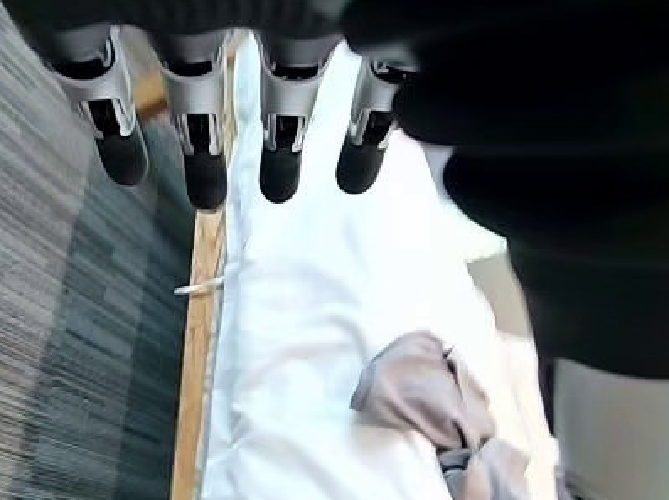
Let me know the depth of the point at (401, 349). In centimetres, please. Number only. 59.3
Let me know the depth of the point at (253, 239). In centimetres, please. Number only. 74.5
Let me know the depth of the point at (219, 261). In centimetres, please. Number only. 80.0
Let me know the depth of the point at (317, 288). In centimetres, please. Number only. 67.4
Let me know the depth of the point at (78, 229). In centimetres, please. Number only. 98.1
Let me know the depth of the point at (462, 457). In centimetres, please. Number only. 53.4
